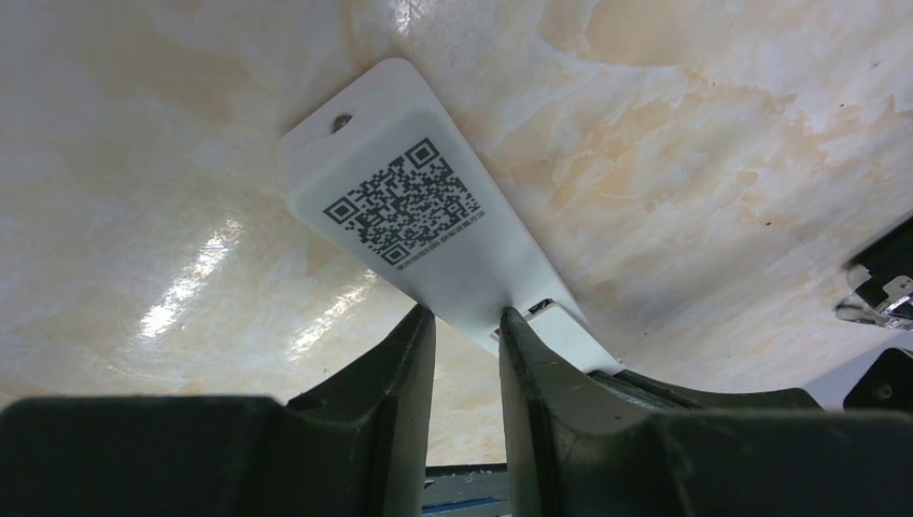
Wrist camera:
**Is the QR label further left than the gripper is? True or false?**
True.

